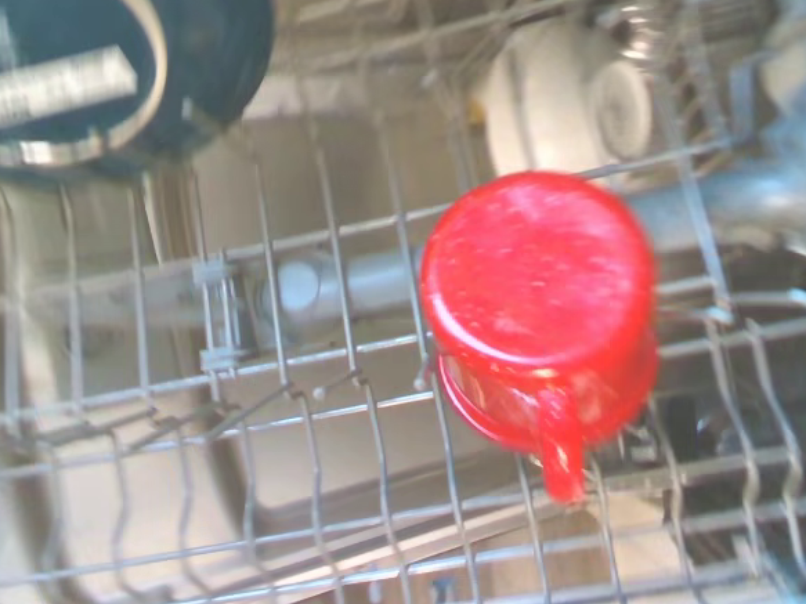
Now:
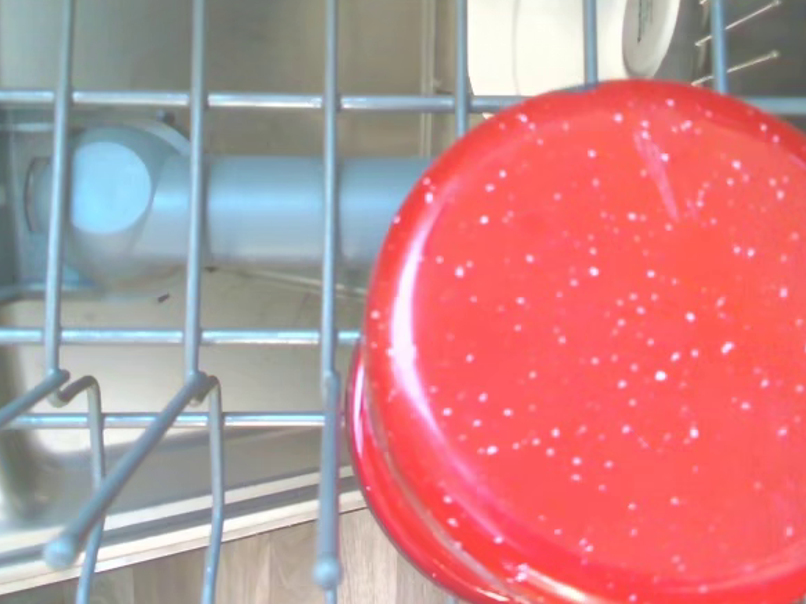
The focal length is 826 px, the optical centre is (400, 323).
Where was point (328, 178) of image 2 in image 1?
[406, 254]
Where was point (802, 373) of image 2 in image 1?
[595, 270]
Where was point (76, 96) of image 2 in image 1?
[274, 243]
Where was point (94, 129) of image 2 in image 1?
[285, 260]
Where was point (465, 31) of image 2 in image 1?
[465, 165]
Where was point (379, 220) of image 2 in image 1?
hidden
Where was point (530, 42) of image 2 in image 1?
[540, 157]
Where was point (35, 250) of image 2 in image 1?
[263, 328]
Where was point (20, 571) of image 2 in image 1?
[258, 594]
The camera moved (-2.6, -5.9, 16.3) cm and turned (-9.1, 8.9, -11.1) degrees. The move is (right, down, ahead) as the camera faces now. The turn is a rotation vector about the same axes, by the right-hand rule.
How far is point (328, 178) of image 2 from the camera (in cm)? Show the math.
Same point in image 1: (406, 254)
Lens distortion: small
Corrected for the turn = (406, 254) rotated by (9.1, -8.9, 11.1) degrees = (303, 108)
Disparity in y = 108 − 178 = -70 px
Pixels from centre = 108 − 323 = -215 px
Depth = (focal length × move down − pixels from centre × move ahead) ÷ disparity = (826 × (-5.9) − (-215) × 16.3) ÷ (-70) = (-4873.4 − (-3504.5)) ÷ (-70) = -1368.9 ÷ (-70) = 19.6 cm
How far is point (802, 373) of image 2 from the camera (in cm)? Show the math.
Same point in image 1: (595, 270)
Lens distortion: small
Corrected for the turn = (595, 270) rotated by (9.1, -8.9, 11.1) degrees = (485, 166)
Disparity in x = 485 − 802 = -317 px
Pixels from centre = 485 − 400 = 85 px
Depth = (focal length × move right − pixels from centre × move ahead) ÷ disparity = (826 × (-2.6) − 85 × 16.3) ÷ (-317) = (-2147.6 − 1385.5) ÷ (-317) = -3533.1 ÷ (-317) = 11.1 cm
